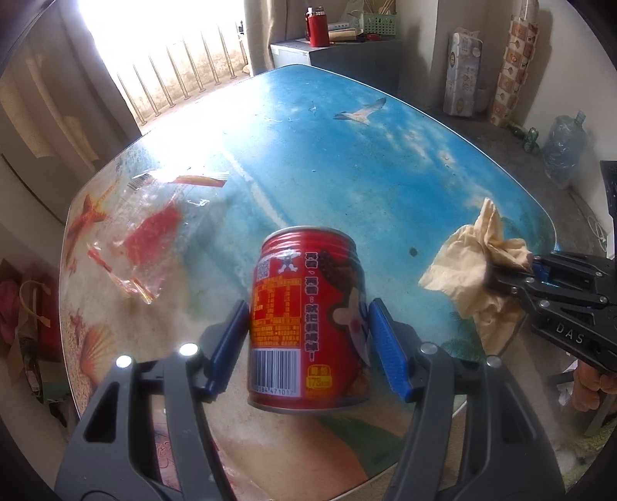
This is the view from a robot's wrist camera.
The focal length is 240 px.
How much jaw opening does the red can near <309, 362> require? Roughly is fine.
0.05 m.

